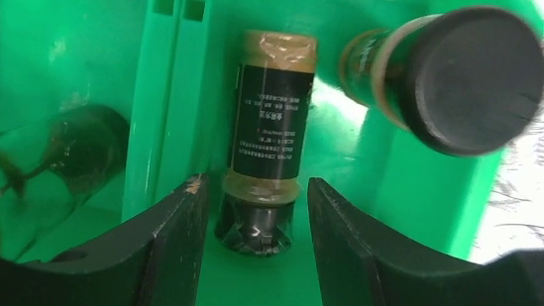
How far am I from the black-capped jar, measured at the fingertips, in cm? Answer in JSON.
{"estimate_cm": 8.1}

How big is the sideways gap from the hand to the dark-labelled bottle, and which way, in cm? Answer in JSON. Positive means right.
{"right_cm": 0.5}

how far forward along the tool axis is the dark-labelled bottle relative to the finger tips
Give it in cm. Answer in JSON.
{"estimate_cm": 3.1}

